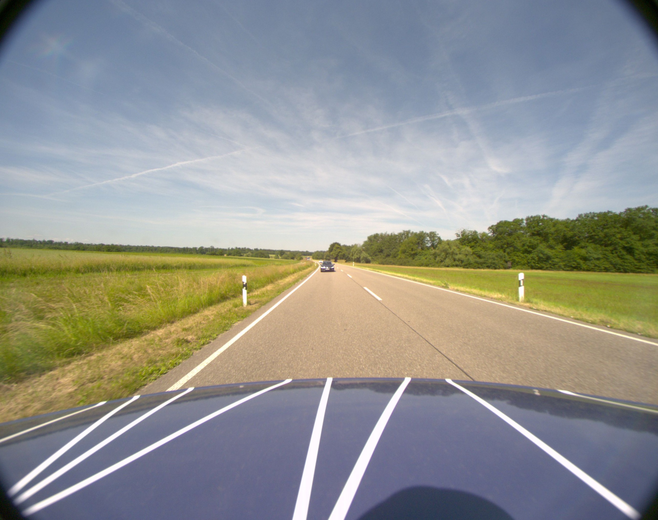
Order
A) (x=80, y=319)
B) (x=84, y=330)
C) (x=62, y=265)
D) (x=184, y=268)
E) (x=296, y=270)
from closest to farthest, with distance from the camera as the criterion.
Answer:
(x=84, y=330) < (x=80, y=319) < (x=62, y=265) < (x=184, y=268) < (x=296, y=270)

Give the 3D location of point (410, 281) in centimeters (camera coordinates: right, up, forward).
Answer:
(581, -139, 1666)

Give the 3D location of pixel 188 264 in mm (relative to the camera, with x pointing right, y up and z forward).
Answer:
(-13277, -182, 21588)

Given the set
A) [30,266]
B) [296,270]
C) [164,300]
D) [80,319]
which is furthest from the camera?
[296,270]

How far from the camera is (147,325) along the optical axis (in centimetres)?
575

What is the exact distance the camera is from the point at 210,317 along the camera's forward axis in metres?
7.00

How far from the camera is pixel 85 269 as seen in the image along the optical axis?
42.6 feet

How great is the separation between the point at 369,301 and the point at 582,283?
40503 mm

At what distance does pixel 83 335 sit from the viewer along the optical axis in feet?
14.1

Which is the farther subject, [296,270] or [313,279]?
[296,270]

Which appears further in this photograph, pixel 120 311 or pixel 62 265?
pixel 62 265

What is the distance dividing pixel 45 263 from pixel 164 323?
11493 mm

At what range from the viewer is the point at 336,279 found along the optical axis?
1890 cm

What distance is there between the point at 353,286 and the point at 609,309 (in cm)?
1307

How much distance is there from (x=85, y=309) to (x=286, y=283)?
1145 cm

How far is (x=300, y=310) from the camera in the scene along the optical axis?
7786mm

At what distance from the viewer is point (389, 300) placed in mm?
9124

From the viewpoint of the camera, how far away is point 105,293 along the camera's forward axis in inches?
272

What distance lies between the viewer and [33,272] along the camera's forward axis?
35.7 feet

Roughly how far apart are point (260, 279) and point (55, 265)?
33.0 feet

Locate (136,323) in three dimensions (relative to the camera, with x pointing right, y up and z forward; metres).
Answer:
(-4.61, -1.44, 5.50)

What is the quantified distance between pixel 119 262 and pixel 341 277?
16.1m

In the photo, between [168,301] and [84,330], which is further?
[168,301]
